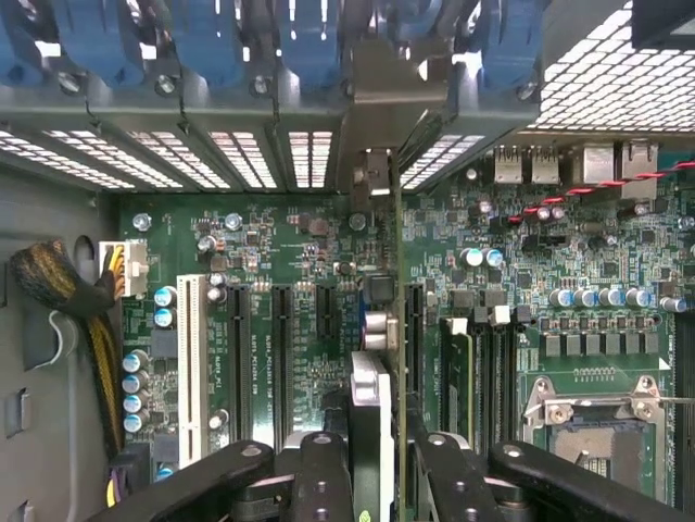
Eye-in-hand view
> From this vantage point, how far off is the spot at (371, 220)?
around 0.204 metres
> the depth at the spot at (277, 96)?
around 0.095 metres
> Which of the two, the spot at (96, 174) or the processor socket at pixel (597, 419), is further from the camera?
the processor socket at pixel (597, 419)
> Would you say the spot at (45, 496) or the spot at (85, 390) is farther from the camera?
the spot at (85, 390)
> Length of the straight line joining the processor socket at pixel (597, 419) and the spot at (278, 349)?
around 0.163 metres
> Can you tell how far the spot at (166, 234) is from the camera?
around 0.199 metres
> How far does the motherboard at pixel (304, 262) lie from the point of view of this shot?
around 0.204 metres
